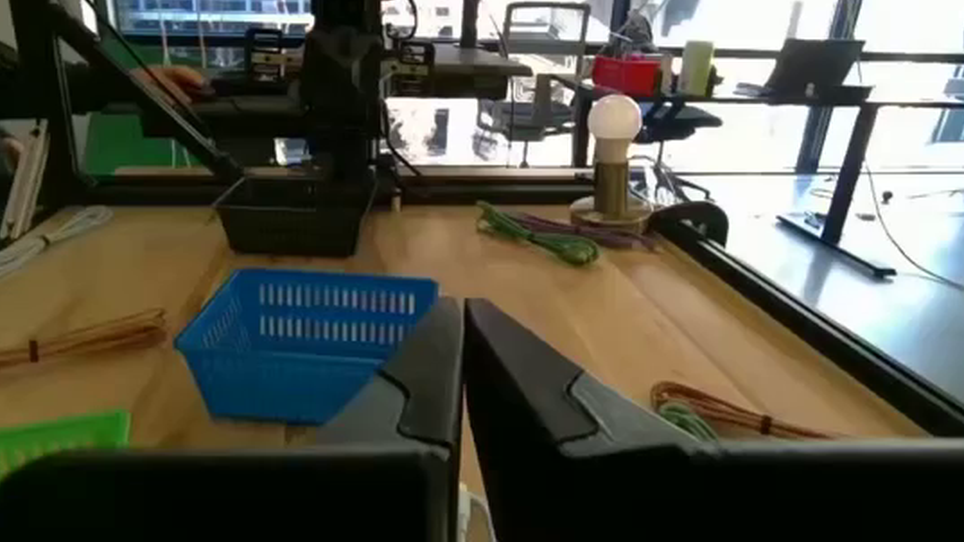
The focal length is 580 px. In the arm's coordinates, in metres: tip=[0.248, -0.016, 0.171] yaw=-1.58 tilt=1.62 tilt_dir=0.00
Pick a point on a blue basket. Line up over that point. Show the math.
Blue basket: pixel (284, 338)
Going straight down, the gripper lands: below the picture
Gap right in the picture: about -0.107 m
Gap up in the picture: about 0.295 m
Picture right, in the arm's axes = (cos(yaw), sin(yaw)) = (cos(-1.58), sin(-1.58)) = (-0.009, -1.000)
Picture up, in the arm's axes = (-sin(yaw), cos(yaw)) = (1.000, -0.009)
Move = gap right * picture right + gap up * picture up = -0.107 * (-0.009, -1.000) + 0.295 * (1.000, -0.009) = (0.296, 0.104) m
Target = tip + move = (0.248, -0.016) + (0.296, 0.104) = (0.544, 0.088) m
Length of the move = sqrt(0.296^2 + 0.104^2) = 0.314 m
Lined up before moving (within 0.02 m)? 0.314 >= 0.02, so no
